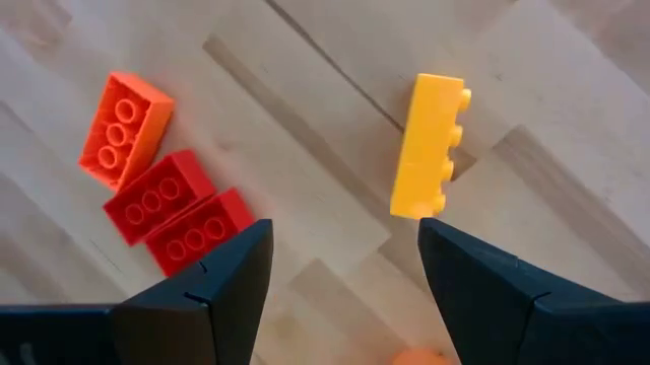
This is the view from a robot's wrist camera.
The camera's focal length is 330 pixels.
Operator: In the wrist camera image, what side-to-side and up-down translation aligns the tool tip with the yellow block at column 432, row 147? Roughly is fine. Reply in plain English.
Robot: Pointing the fingers straight at the yellow block at column 432, row 147 calls for a shift of 37 mm to the right and 19 mm up.
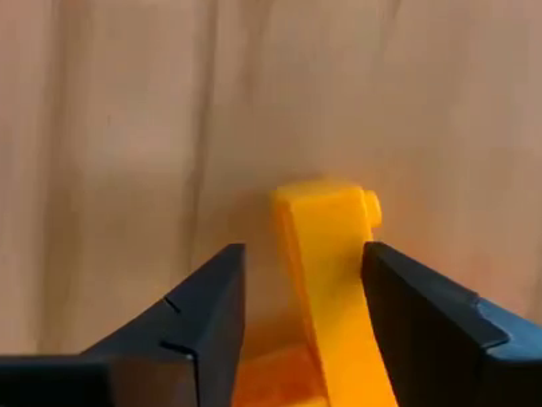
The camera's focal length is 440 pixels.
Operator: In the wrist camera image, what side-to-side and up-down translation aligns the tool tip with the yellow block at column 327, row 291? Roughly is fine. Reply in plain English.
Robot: Pointing the fingers straight at the yellow block at column 327, row 291 calls for a shift of 3 mm to the right and 7 mm down.
